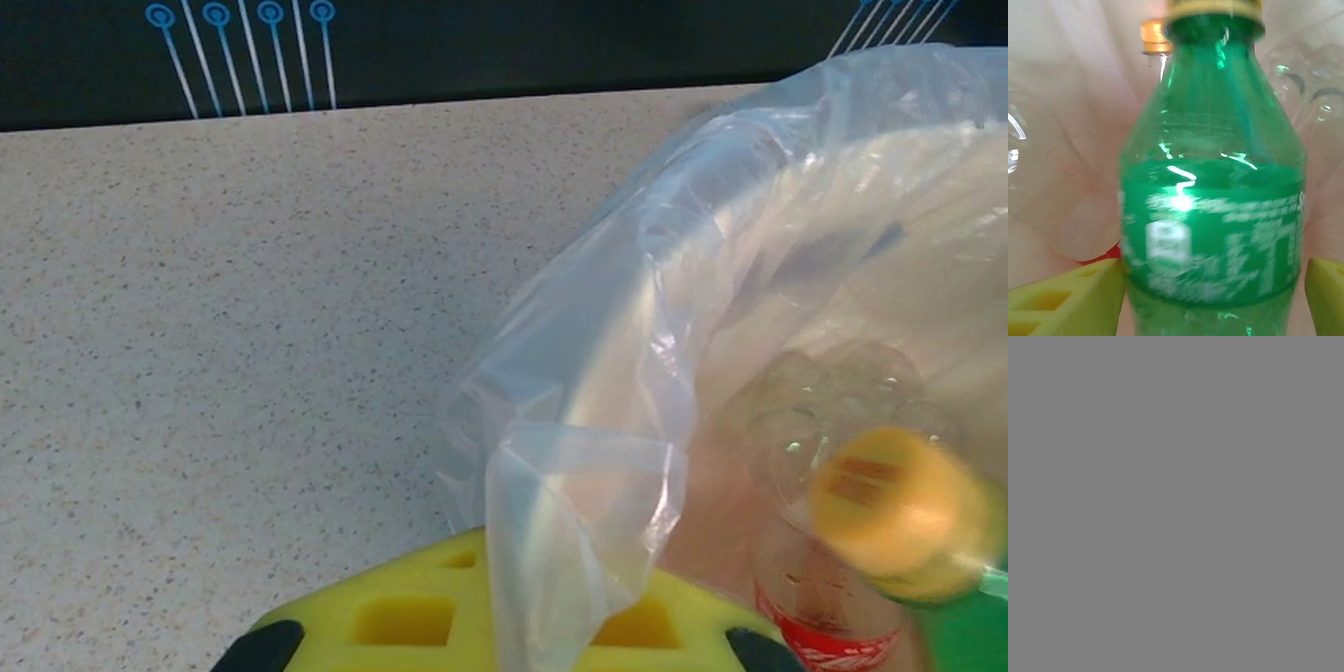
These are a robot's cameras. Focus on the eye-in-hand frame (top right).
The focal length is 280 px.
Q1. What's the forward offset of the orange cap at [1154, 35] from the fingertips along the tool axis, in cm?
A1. roughly 12.2 centimeters

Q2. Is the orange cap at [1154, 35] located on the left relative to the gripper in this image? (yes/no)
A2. yes

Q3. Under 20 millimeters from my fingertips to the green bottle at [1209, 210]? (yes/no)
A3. no

